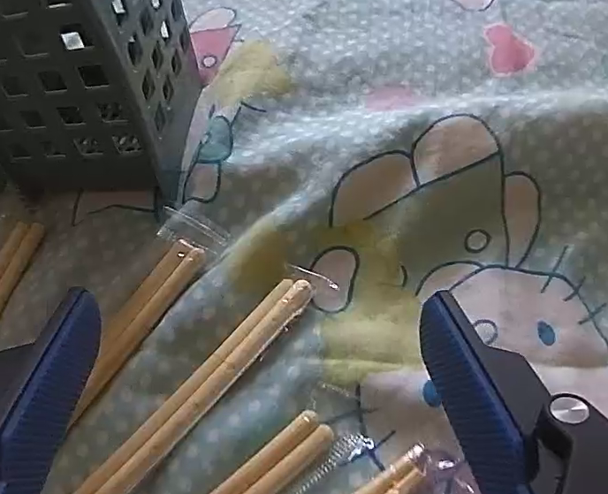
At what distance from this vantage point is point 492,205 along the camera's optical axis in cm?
15.9

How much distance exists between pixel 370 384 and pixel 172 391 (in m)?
0.05

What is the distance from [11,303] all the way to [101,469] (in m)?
0.07

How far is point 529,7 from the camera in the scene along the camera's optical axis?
0.711 ft

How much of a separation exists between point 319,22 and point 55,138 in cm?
12.5

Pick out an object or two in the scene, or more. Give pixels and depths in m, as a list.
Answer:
- cartoon-print tablecloth (531,77): 0.192 m

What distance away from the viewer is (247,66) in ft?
0.67

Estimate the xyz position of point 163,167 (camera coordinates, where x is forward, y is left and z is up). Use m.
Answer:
(0.166, 0.044, 0.025)

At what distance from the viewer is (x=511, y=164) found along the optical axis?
15.8 cm

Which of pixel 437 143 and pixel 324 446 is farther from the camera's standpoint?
pixel 437 143

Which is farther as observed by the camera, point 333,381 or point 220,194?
point 220,194

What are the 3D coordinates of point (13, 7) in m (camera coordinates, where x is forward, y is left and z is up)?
(0.115, 0.074, 0.059)

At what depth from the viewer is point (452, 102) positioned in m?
0.17

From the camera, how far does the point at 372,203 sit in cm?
16.3

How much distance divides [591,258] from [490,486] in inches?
3.85

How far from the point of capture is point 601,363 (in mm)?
135

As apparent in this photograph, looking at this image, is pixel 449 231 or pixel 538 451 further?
pixel 449 231

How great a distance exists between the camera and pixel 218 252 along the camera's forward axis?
16.5 cm
